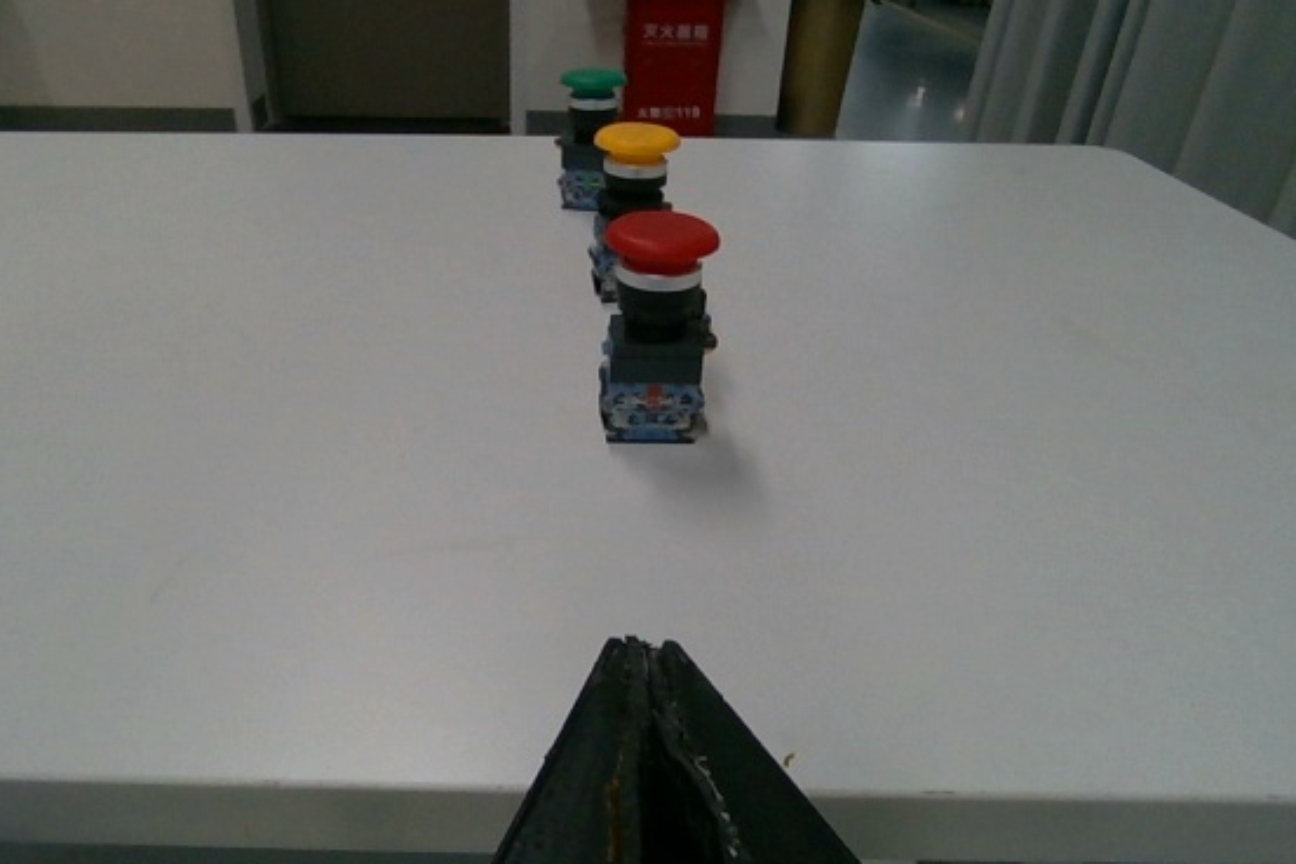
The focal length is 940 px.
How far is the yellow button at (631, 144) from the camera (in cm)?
42.4
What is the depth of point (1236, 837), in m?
0.223
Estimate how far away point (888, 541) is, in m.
0.297
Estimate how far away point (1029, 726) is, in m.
0.234
